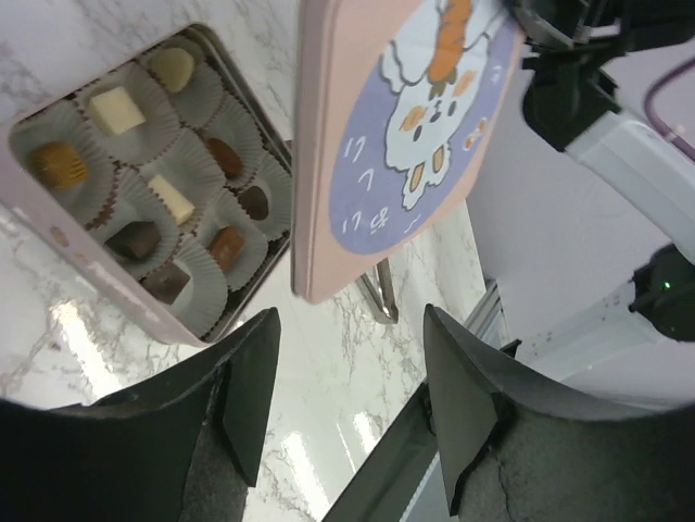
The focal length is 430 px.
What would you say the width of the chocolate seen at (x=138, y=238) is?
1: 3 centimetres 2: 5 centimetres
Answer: 1
